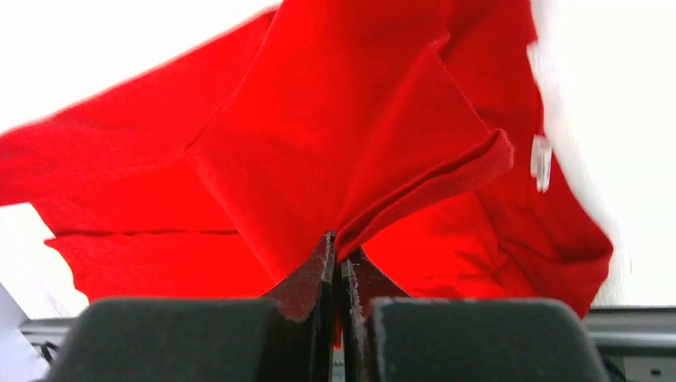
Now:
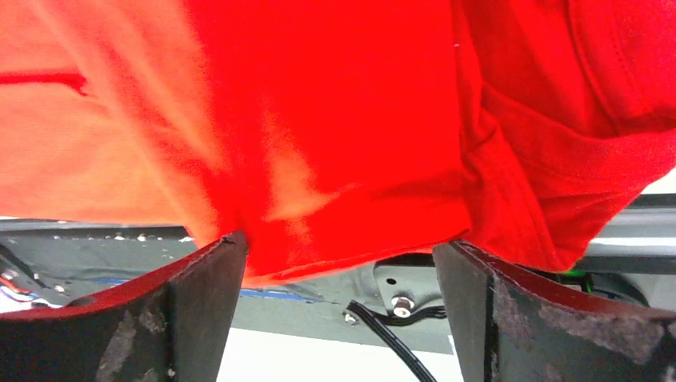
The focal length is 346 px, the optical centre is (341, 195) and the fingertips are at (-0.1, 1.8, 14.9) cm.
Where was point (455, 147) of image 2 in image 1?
[482, 271]
